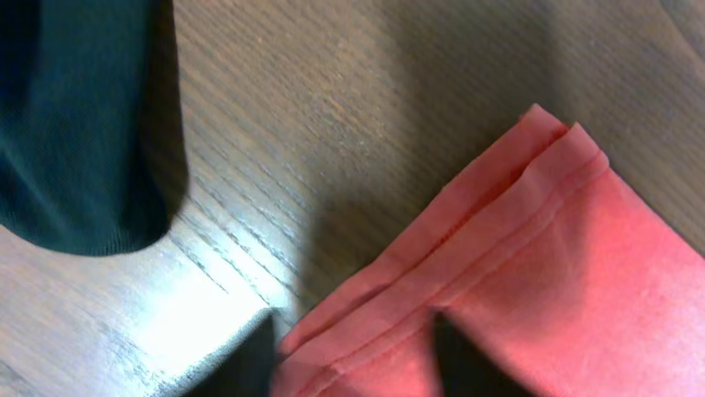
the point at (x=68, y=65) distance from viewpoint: 11 centimetres
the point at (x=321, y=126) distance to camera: 13 centimetres
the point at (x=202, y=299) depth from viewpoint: 13 centimetres
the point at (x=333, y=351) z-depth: 13 centimetres
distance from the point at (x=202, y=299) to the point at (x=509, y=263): 11 centimetres
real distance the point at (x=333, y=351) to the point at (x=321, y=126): 8 centimetres
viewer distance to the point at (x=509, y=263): 13 centimetres
